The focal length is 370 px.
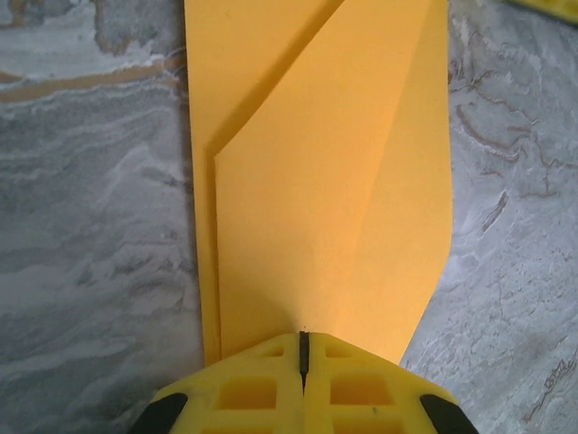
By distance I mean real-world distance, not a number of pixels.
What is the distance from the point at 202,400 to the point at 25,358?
0.101 feet

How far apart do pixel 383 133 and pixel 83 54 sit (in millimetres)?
76

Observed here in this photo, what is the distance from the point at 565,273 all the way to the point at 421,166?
148 millimetres

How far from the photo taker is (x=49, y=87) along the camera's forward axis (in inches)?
2.45

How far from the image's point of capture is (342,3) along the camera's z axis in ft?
0.310

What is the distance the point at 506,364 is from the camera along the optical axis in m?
0.167

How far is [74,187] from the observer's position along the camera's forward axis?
0.065 metres

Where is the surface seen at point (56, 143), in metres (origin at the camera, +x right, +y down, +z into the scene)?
(-0.040, -0.013, 0.063)

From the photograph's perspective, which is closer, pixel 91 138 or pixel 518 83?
pixel 91 138

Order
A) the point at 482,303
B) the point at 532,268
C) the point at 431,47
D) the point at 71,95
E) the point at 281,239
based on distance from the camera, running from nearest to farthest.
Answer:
the point at 71,95
the point at 281,239
the point at 431,47
the point at 482,303
the point at 532,268

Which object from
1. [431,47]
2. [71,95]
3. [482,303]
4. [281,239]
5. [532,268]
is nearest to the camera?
[71,95]

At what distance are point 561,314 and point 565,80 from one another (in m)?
0.127

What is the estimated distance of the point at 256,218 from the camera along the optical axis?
0.085 metres

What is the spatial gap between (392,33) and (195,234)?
81mm

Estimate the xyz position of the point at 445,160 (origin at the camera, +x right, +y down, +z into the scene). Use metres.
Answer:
(0.054, -0.020, 0.127)

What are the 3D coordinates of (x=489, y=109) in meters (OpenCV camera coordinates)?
(0.080, -0.043, 0.144)

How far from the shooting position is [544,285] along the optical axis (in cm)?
18.7

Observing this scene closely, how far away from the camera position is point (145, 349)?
0.074 meters

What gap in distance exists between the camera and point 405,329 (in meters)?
0.121

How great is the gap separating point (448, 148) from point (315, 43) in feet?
0.212

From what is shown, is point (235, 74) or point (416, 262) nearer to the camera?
point (235, 74)

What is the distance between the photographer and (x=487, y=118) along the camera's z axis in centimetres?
14.4
